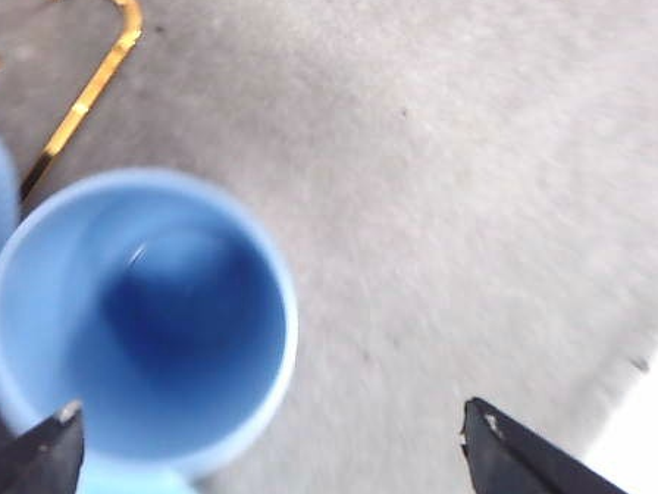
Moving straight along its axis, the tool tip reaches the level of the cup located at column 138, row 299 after 5.9 in.
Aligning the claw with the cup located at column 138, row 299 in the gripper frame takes 2.3 in to the left and 1.6 in down.
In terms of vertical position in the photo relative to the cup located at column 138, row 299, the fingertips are further down.
